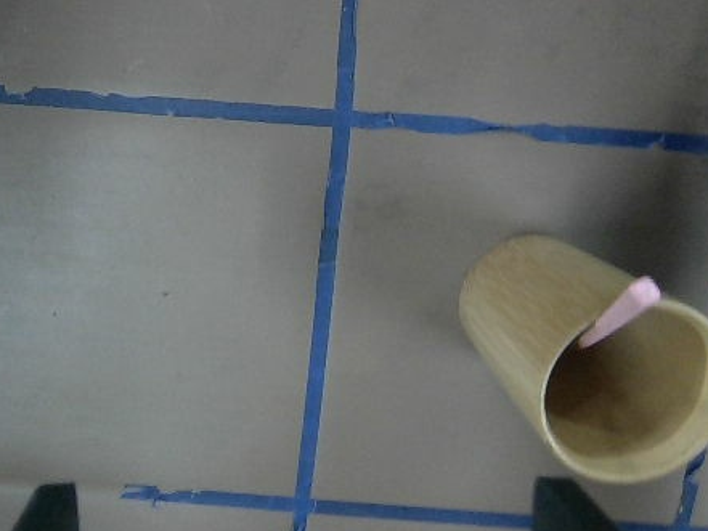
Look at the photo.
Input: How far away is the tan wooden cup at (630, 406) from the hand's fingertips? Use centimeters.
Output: Approx. 26.6cm
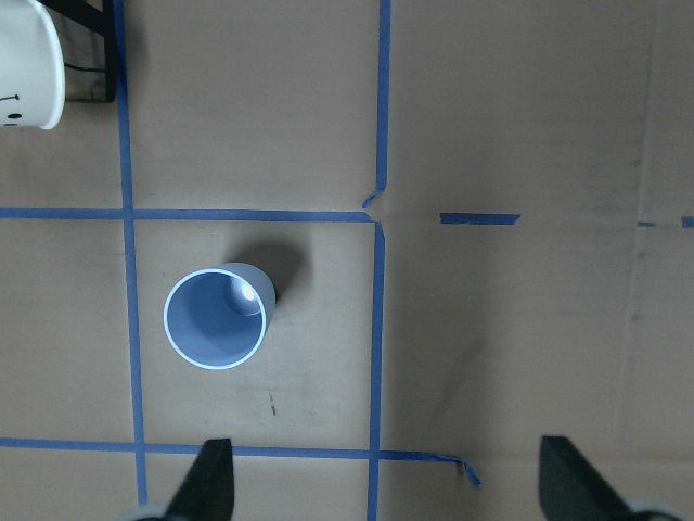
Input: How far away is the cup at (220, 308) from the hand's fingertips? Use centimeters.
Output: Approx. 34.8cm
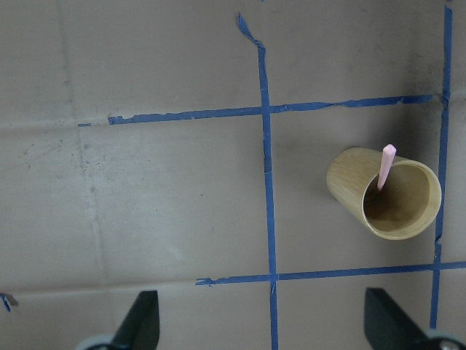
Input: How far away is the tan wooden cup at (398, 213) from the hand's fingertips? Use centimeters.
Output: Approx. 28.7cm
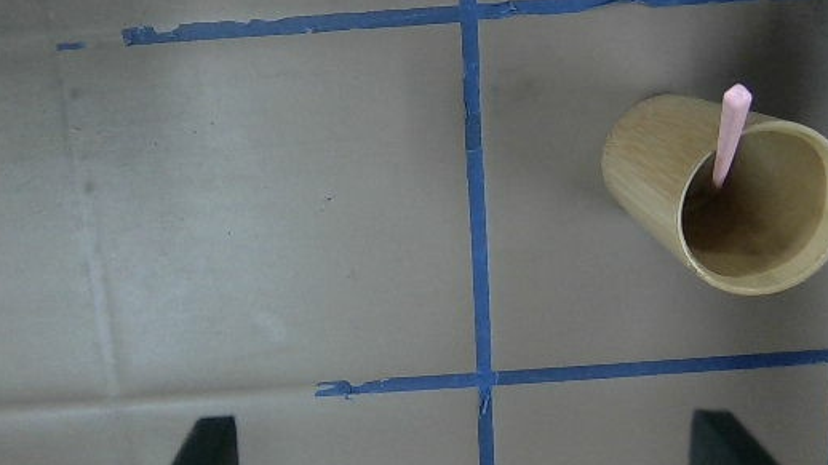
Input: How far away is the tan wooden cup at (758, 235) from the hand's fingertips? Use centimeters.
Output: Approx. 28.9cm
